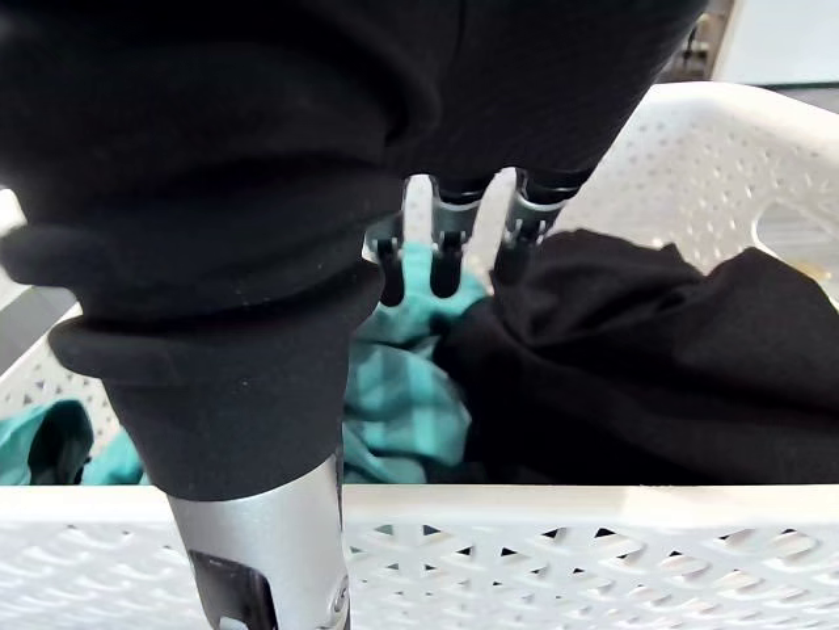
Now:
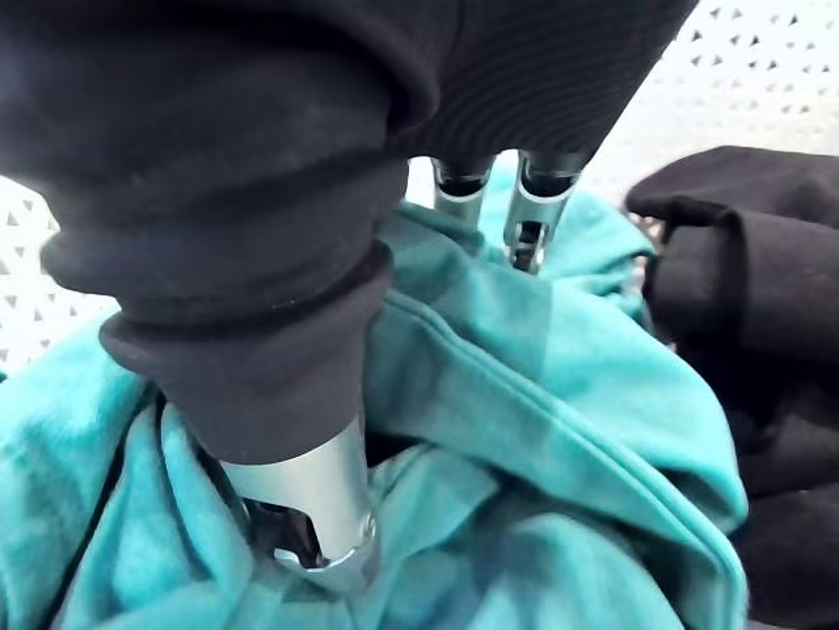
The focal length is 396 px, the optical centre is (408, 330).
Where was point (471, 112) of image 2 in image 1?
on the gripper
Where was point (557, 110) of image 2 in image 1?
on the gripper
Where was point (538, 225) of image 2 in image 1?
on the gripper
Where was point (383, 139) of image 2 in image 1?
on the gripper
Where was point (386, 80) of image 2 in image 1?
on the gripper
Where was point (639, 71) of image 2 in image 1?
on the gripper
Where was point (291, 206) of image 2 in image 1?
on the gripper
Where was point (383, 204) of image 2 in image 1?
on the gripper
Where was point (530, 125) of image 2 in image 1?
on the gripper
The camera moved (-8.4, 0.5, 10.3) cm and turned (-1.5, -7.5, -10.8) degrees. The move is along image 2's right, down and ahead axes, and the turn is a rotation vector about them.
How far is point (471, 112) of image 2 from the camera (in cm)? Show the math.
Same point in image 1: it moves with the camera, so can't triangulate
Depth by eye ~ 7.5 cm
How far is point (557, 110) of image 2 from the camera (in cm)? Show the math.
Same point in image 1: it moves with the camera, so can't triangulate
Depth by eye ~ 7.6 cm
